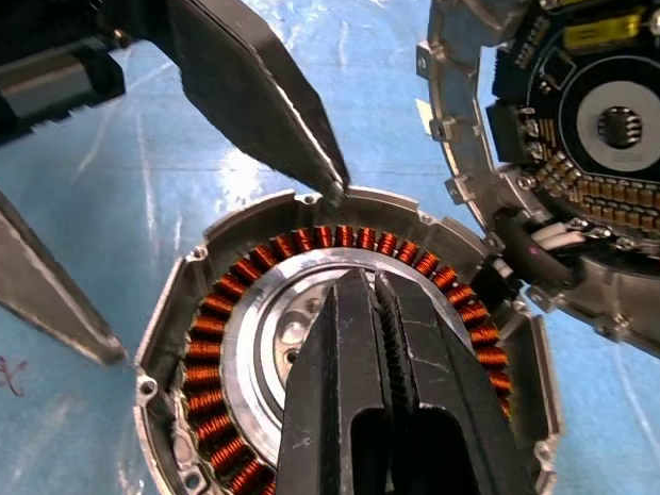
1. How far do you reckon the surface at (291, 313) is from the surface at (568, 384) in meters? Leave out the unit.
0.097
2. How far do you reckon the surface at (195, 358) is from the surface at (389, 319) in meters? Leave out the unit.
0.048
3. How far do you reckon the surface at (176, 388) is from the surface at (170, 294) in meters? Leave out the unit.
0.022
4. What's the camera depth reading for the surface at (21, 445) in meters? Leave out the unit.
0.105
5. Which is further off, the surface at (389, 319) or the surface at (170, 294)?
surface at (170, 294)
